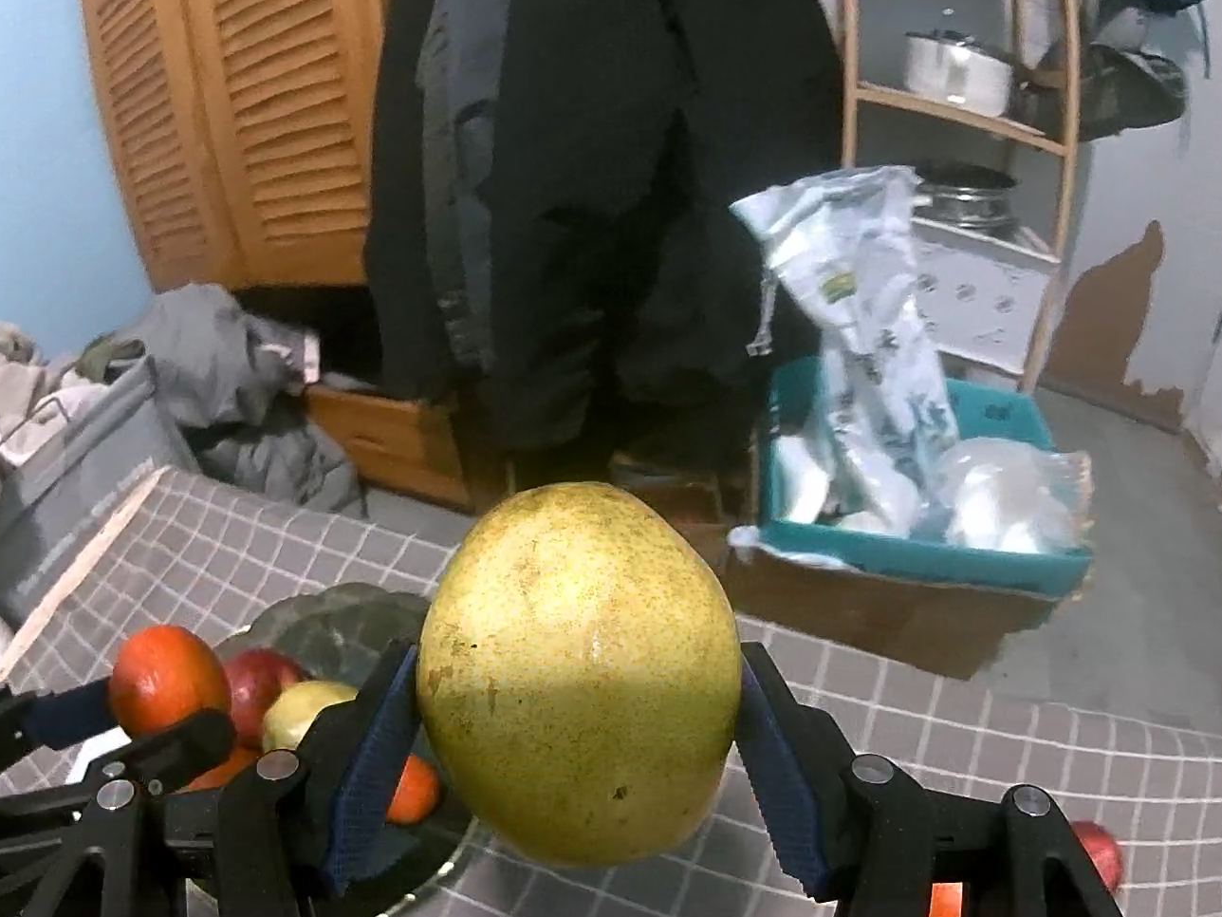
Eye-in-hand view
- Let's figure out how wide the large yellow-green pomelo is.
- About 6cm
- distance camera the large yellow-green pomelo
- About 9cm
